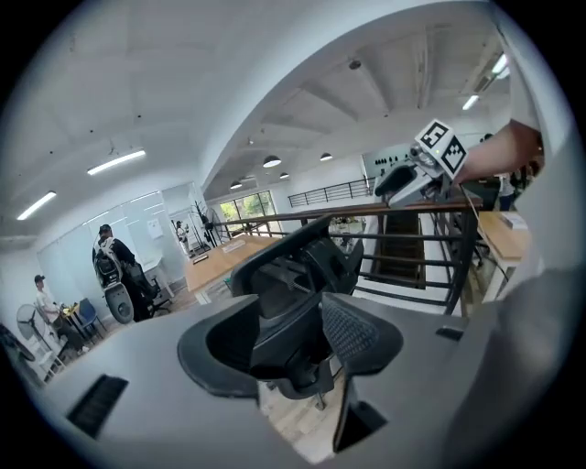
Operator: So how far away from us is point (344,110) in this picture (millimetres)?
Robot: 3524 millimetres, roughly.
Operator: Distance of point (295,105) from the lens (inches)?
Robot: 117.7 inches from the camera.
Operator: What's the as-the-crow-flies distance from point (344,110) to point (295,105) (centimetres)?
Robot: About 183.8 centimetres.
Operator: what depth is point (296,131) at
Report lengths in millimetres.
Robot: Estimated at 4249 millimetres.
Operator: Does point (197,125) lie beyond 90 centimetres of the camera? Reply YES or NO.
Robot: YES
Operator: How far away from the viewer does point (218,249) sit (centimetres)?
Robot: 170.4 centimetres.
